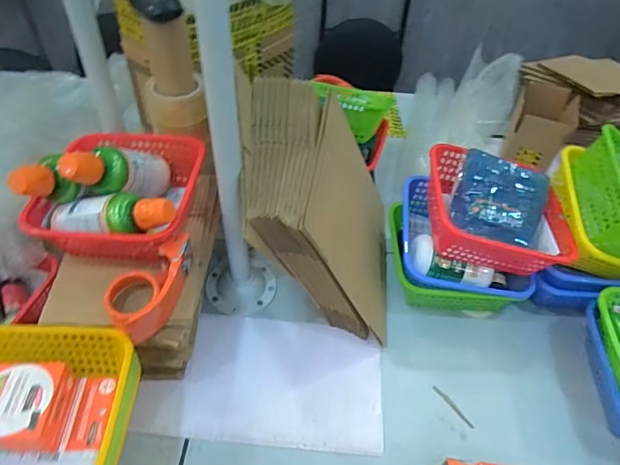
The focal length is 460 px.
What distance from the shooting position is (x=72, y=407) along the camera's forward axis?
58.7 centimetres

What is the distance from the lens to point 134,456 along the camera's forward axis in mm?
617

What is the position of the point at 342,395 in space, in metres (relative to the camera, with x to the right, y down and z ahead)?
(0.050, 0.253, 0.710)

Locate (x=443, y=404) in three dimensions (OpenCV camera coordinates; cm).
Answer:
(20.5, 26.5, 71.0)

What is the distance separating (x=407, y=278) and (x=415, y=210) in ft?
0.53

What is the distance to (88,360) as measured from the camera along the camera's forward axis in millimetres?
609

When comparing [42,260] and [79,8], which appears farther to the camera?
[42,260]

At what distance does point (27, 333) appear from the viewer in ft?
1.91

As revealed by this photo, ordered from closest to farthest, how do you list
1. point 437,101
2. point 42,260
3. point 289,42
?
point 42,260, point 289,42, point 437,101

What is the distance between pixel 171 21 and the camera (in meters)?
0.64

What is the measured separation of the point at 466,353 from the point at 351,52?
1.30 metres

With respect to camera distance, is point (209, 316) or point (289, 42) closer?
point (209, 316)

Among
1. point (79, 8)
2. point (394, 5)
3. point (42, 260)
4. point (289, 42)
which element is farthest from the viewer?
point (394, 5)

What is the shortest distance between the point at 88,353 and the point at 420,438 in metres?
0.48

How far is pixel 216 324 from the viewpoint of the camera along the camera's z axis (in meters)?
0.78

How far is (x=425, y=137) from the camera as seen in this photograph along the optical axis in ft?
3.50

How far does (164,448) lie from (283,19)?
836 mm

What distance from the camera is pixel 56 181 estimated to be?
0.61 metres

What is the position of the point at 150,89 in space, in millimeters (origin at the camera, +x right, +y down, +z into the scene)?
(-269, -241, 761)

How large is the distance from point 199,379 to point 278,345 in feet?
0.46

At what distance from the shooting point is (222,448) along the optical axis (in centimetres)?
64.8

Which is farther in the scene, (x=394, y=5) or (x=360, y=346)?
(x=394, y=5)

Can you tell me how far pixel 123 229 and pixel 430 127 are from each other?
2.475 feet
